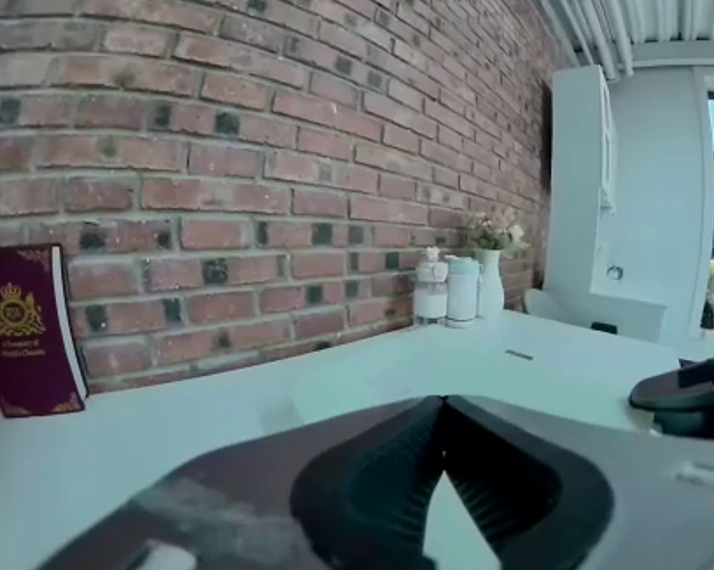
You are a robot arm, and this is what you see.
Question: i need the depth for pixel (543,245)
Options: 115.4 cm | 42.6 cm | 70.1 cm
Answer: 115.4 cm

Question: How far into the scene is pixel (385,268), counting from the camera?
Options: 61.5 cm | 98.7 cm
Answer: 61.5 cm

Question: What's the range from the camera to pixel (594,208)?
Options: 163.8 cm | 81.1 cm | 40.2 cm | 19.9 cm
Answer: 81.1 cm

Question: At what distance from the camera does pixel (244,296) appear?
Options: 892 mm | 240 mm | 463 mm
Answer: 463 mm

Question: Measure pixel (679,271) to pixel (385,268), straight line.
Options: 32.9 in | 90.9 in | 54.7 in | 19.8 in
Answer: 90.9 in

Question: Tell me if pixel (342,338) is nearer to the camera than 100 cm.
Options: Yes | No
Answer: Yes

